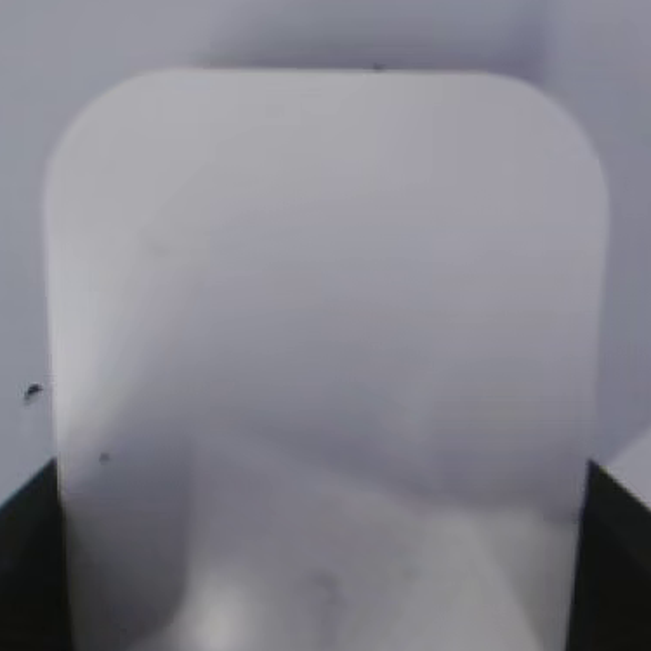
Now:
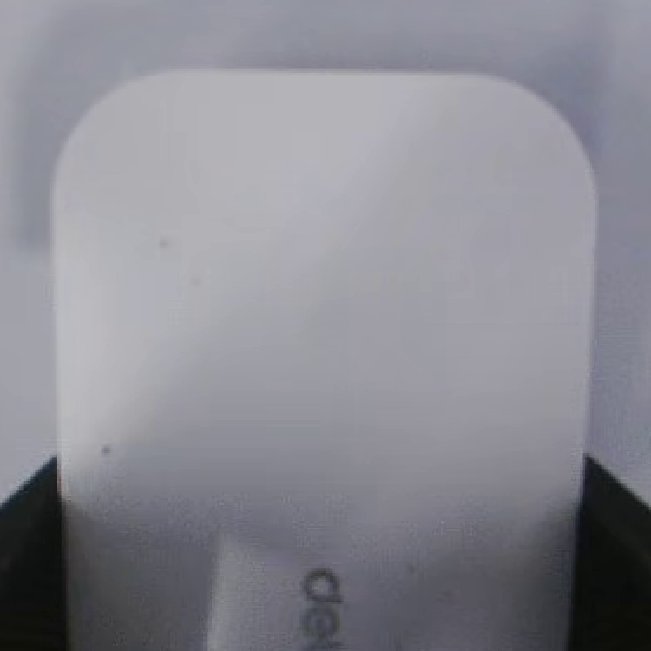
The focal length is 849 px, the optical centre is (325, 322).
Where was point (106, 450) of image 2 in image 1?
moved
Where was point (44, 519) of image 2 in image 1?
on the gripper
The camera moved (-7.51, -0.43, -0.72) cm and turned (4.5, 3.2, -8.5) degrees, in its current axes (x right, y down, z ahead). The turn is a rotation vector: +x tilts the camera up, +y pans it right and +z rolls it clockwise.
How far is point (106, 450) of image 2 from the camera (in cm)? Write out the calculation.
Match in image 1: it moved, so can't triangulate
Depth by eye ≈ 9.6 cm
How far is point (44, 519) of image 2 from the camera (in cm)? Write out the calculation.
Match in image 1: it moves with the camera, so can't triangulate
Depth by eye ≈ 9.4 cm
